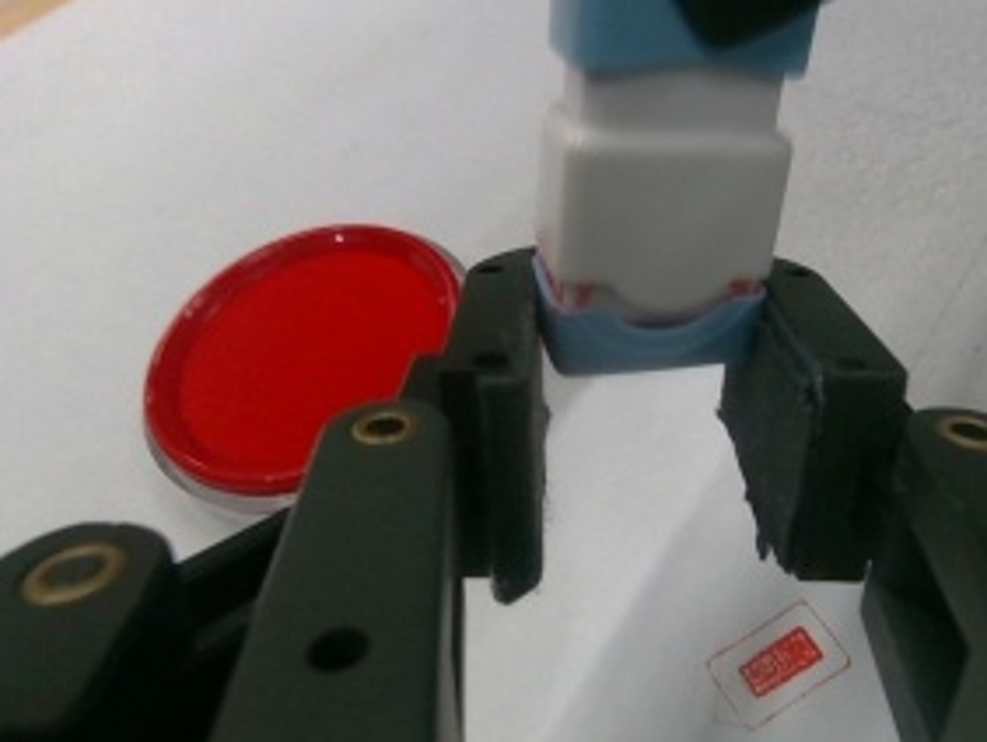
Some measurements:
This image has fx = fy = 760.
What is the length of the small red-marked label at column 789, row 656 at its widest or tallest, whichever is longer (centimetres)? Number only.
Answer: 2.4
Estimate the camera's range to the small red-marked label at column 789, row 656. (Unit: centimetres) Number only.
Answer: 13.3
